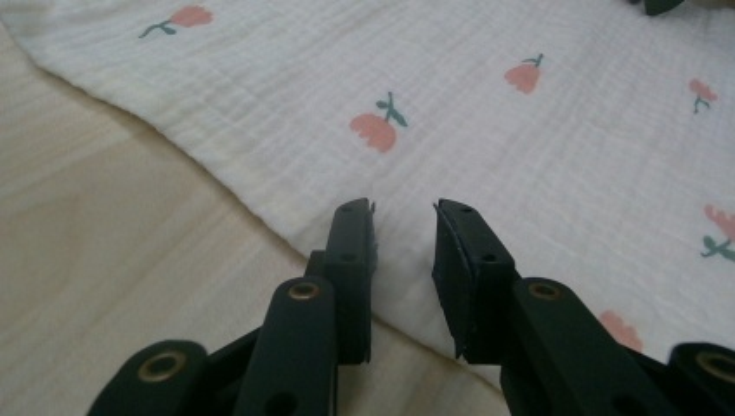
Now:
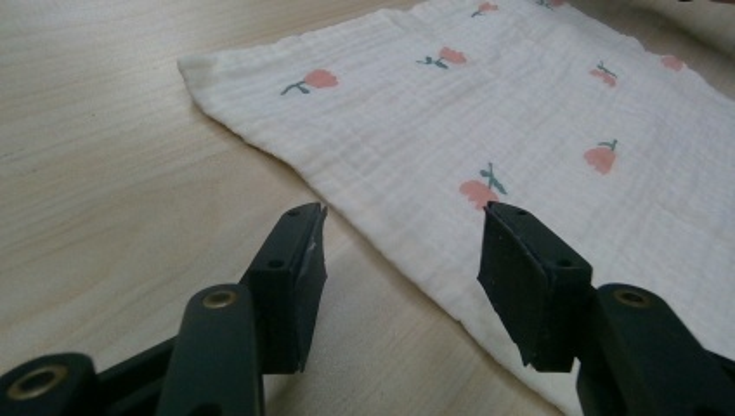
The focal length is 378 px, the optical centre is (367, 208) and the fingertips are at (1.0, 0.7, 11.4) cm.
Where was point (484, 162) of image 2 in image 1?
[383, 92]
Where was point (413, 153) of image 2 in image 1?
[297, 90]
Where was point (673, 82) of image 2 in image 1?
out of view
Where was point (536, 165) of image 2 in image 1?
[448, 90]
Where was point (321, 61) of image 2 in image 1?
out of view
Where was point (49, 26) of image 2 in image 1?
out of view
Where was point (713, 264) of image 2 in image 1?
[646, 180]
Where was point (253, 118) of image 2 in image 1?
[99, 67]
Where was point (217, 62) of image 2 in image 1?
[55, 4]
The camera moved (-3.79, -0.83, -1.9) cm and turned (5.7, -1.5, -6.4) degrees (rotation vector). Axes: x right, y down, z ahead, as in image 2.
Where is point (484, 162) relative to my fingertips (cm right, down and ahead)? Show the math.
In image 1: (383, 92)
Lens distortion: small
Without the rotation = (383, 92) rotated by (-5.7, 1.5, 6.4) degrees = (403, 135)
Disparity in x = 403 - 484 = -81 px
Pixels from centre = 403 - 367 = 36 px
Depth = (focal length * move right - pixels from centre * move ahead) / disparity = (378 * (-3.79) - 36 * (-1.9)) / (-81) = (-1432.62 - (-68.4)) / (-81) = -1364.22 / (-81) = 16.8 cm
Right of the camera = (x - centre x) * depth / focal length = (484 - 367) * 16.8 / 378 = 5.2 cm
Down from the camera = (y - centre y) * depth / focal length = (162 - 208) * 16.8 / 378 = -2.0 cm
Offset = (right, down, depth) - fingertips = (5.2, -2.0, 16.8) - (1.0, 0.7, 11.4) = (4.2, -2.7, 5.4) cm
Between the fingers? no
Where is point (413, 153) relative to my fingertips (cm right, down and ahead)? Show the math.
In image 1: (297, 90)
Lens distortion: small
Without the rotation = (297, 90) rotated by (-5.7, 1.5, 6.4) degrees = (320, 124)
Disparity in x = 320 - 413 = -93 px
Pixels from centre = 320 - 367 = -47 px
Depth = (focal length * move right - pixels from centre * move ahead) / disparity = (378 * (-3.79) - (-47) * (-1.9)) / (-93) = (-1432.62 - 89.3) / (-93) = -1521.92 / (-93) = 16.4 cm
Right of the camera = (x - centre x) * depth / focal length = (413 - 367) * 16.4 / 378 = 2.0 cm
Down from the camera = (y - centre y) * depth / focal length = (153 - 208) * 16.4 / 378 = -2.4 cm
Offset = (right, down, depth) - fingertips = (2.0, -2.4, 16.4) - (1.0, 0.7, 11.4) = (1.0, -3.1, 5.0) cm
Between the fingers? no
